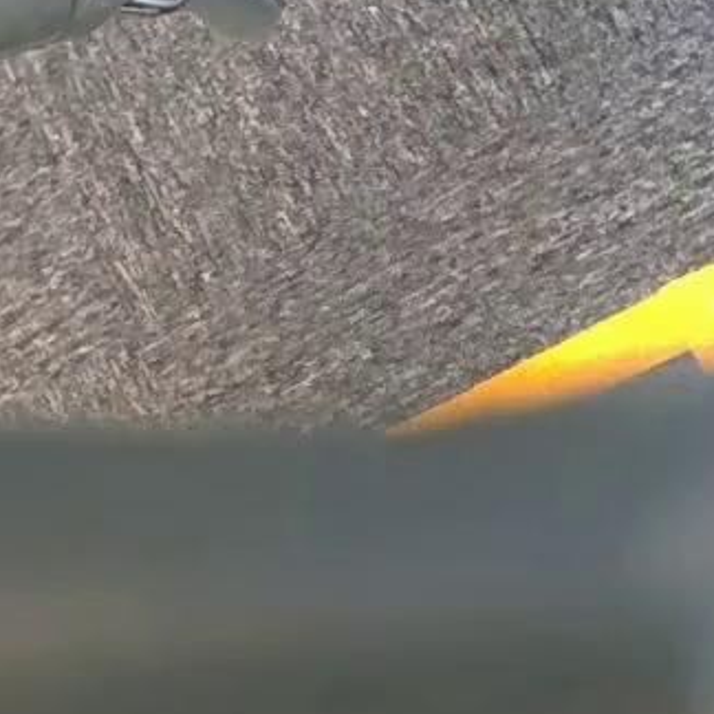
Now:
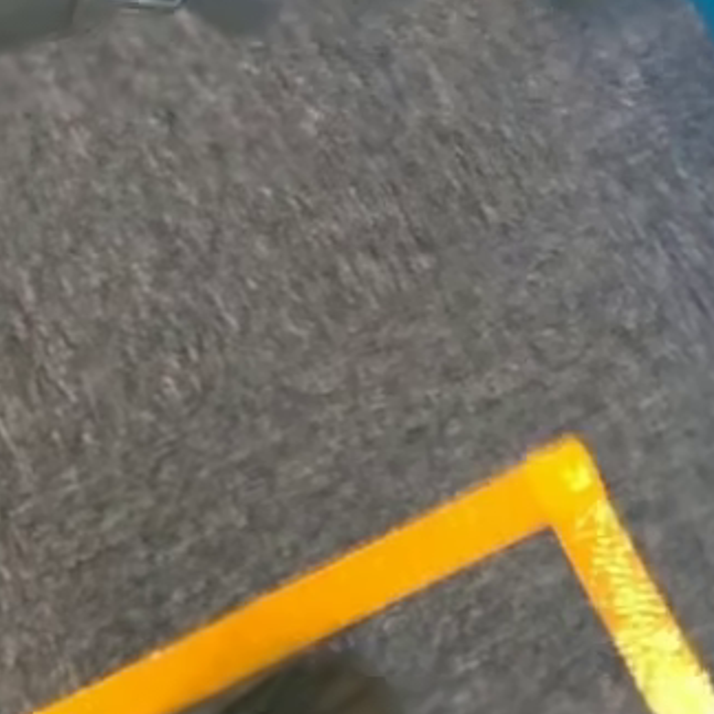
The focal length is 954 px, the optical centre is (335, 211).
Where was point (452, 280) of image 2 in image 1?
[578, 94]
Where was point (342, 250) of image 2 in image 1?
[456, 68]
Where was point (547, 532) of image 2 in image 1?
[686, 357]
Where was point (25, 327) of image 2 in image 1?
[136, 169]
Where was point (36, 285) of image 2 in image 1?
[143, 125]
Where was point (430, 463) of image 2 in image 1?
[560, 290]
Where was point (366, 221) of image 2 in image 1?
[481, 35]
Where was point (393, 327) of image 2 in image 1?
[514, 148]
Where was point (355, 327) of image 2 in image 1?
[474, 150]
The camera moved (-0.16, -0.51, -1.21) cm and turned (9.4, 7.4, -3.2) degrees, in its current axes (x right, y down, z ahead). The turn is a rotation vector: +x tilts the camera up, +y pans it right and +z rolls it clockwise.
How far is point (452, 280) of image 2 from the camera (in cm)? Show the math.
In image 1: (578, 94)
Lens distortion: small
Corrected for the turn = (578, 94) rotated by (-9.4, -7.4, 3.2) degrees = (451, 262)
Shift in y = 262 − 280 = -18 px
Pixels from centre = 262 − 211 = 51 px
Depth = (focal length × move down − pixels from centre × move ahead) / shift = (954 × (-0.51) − 51 × (-1.21)) / (-18) = (-486.54 − (-61.71)) / (-18) = -424.83 / (-18) = 23.6 cm
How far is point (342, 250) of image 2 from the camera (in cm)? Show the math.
In image 1: (456, 68)
Lens distortion: small
Corrected for the turn = (456, 68) rotated by (-9.4, -7.4, 3.2) degrees = (335, 230)
Shift in y = 230 − 250 = -20 px
Pixels from centre = 230 − 211 = 19 px
Depth = (focal length × move down − pixels from centre × move ahead) / shift = (954 × (-0.51) − 19 × (-1.21)) / (-20) = (-486.54 − (-22.99)) / (-20) = -463.55 / (-20) = 23.2 cm
